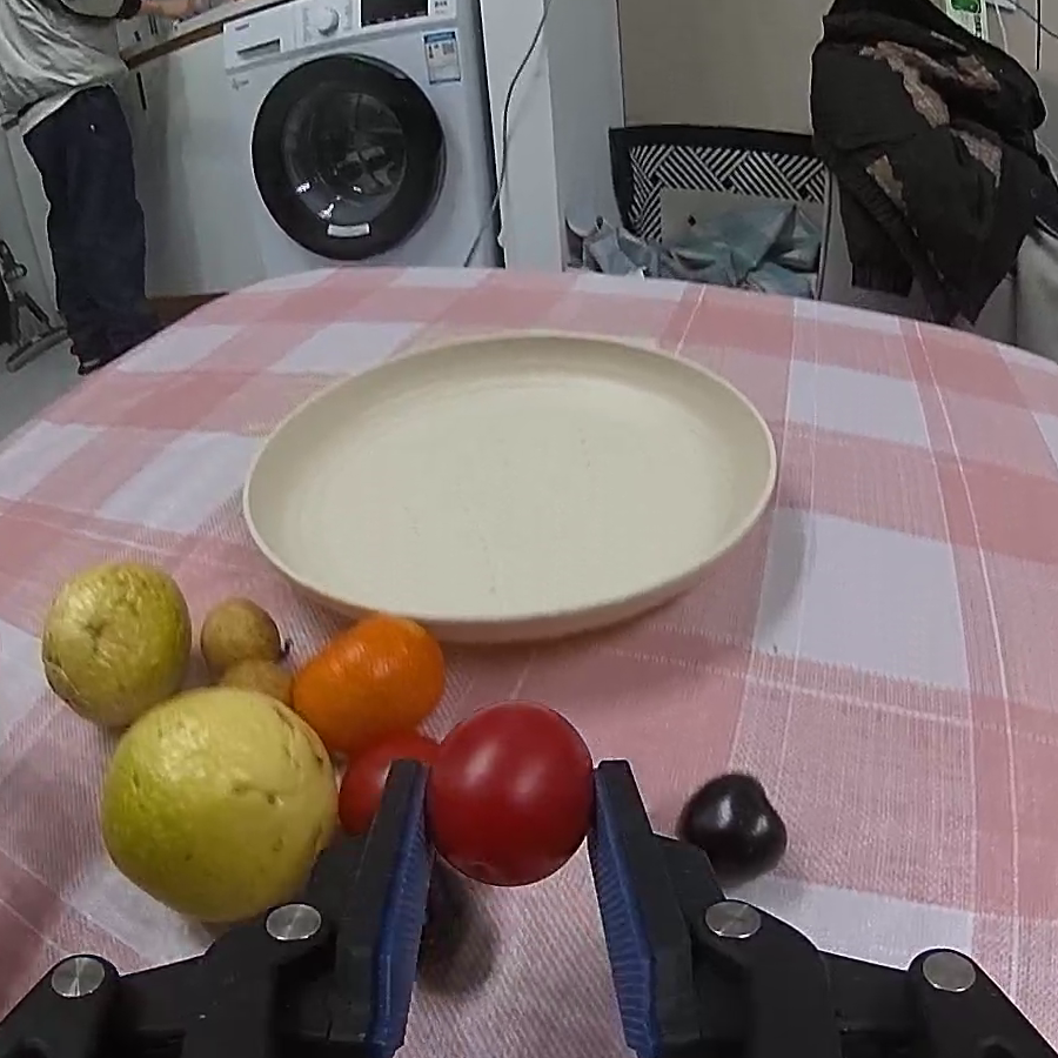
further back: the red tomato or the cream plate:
cream plate
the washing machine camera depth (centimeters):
143.5
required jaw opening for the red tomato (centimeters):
2.4
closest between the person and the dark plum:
dark plum
